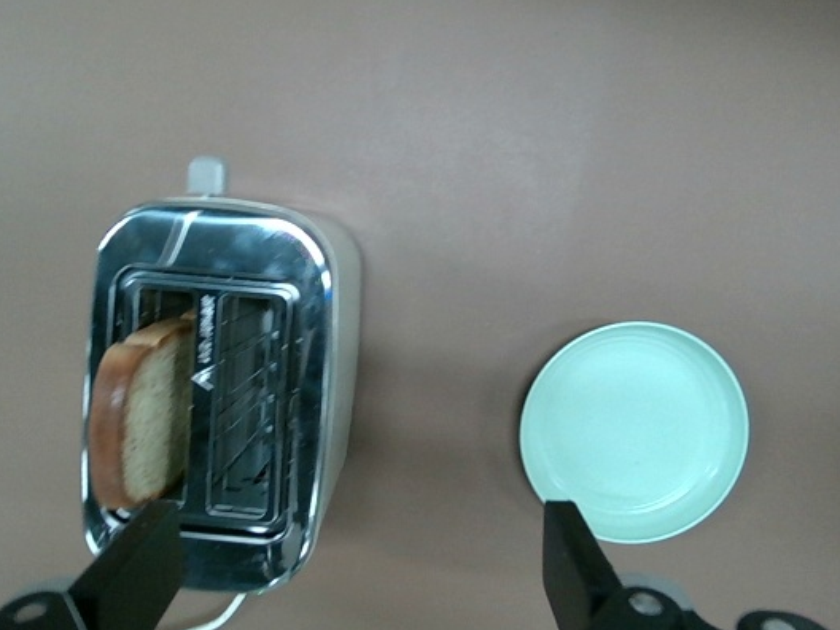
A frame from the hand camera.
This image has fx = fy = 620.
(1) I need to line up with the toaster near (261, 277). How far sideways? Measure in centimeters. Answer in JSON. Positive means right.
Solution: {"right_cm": -7.5}
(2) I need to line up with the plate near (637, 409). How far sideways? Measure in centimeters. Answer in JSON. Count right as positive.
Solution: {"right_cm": 21.9}
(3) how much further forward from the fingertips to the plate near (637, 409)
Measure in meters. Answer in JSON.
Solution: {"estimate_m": 0.379}
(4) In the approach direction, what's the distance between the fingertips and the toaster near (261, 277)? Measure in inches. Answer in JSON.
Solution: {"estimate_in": 8.3}
